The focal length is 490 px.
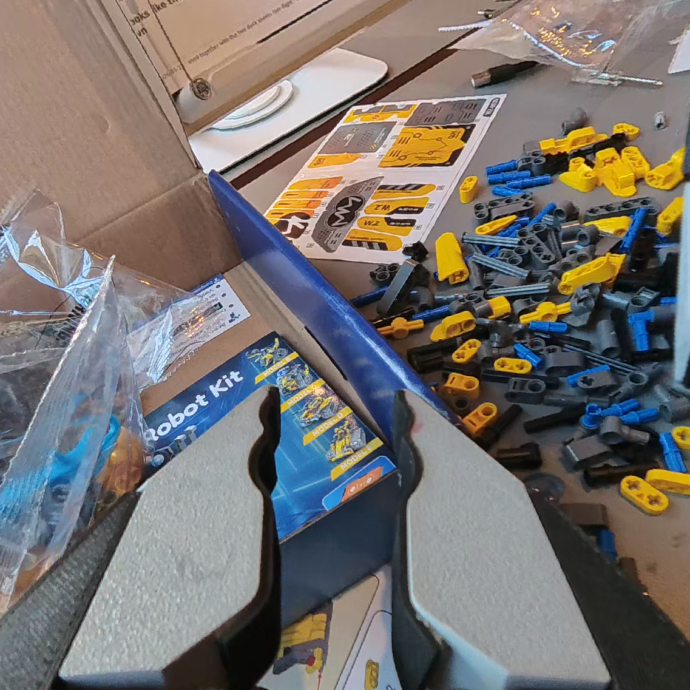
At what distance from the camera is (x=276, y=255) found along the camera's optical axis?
9.35 inches

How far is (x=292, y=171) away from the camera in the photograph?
1.336 feet

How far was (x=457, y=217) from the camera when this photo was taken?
31.0 centimetres

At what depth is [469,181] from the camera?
1.055ft

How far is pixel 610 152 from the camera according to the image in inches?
11.93

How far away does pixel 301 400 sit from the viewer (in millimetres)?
226

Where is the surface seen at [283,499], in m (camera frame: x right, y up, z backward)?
(-0.025, -0.064, -0.191)

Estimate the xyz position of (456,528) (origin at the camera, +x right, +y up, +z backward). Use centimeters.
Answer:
(1.9, -3.2, -8.1)

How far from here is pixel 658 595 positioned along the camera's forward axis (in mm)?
143

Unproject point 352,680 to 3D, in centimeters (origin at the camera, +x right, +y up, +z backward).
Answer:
(0.2, -11.1, -14.3)

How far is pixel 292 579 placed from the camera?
0.143m

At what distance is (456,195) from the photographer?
0.327 m
